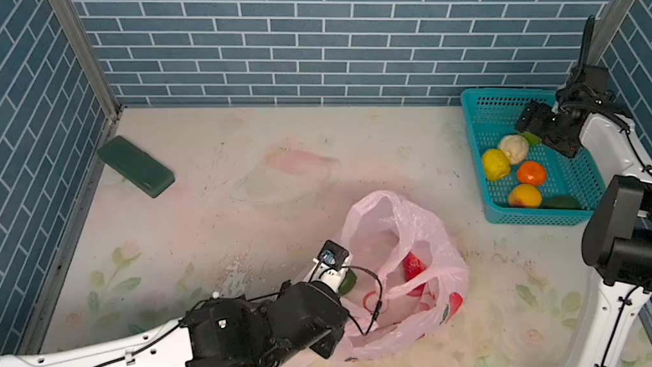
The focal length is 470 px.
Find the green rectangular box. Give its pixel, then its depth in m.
(132, 164), 1.110 m
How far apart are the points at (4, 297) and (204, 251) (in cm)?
35.6
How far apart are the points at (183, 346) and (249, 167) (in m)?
0.660
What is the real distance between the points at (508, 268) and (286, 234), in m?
0.460
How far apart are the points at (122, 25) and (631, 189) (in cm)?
103.6
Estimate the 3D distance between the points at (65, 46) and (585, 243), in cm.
109.6
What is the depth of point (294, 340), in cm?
52.9
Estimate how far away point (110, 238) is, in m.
1.003
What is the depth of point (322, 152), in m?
1.158
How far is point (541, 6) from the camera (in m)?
1.055
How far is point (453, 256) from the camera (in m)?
0.794
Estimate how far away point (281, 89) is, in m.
1.247
